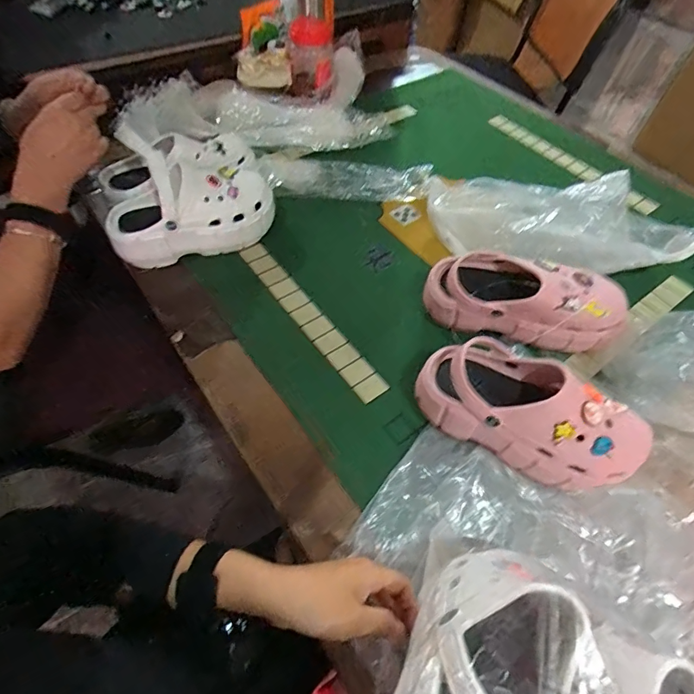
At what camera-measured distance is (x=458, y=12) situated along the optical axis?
6.676 feet

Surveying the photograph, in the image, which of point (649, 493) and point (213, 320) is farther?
point (213, 320)

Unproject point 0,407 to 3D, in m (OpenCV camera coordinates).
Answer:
(-0.545, 0.095, 0.679)

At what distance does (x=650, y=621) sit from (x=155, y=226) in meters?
0.736

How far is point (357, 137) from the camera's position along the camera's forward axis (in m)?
0.854

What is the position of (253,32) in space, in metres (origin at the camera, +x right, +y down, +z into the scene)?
(-0.191, -0.647, 0.888)

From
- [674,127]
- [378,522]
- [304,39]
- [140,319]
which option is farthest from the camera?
[674,127]

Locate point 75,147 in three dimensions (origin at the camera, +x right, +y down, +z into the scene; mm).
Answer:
(-346, -254, 550)

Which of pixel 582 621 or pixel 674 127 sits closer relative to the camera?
pixel 582 621

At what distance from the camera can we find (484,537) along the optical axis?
47.0 cm

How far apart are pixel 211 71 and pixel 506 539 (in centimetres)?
102.6

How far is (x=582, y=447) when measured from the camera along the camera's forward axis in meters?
0.453

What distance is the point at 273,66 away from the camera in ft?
2.946

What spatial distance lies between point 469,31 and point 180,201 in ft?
6.562

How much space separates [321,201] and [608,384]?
1.713 ft

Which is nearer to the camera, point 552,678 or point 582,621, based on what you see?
point 552,678

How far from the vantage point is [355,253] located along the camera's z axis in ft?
2.327

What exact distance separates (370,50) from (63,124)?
0.821m

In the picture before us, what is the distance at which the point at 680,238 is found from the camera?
0.626 metres

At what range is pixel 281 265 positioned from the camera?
68.0 centimetres

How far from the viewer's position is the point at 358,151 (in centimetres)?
85.2

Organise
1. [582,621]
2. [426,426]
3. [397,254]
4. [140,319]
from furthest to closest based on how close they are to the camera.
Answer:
[397,254], [140,319], [426,426], [582,621]

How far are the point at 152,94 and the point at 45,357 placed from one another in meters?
0.564
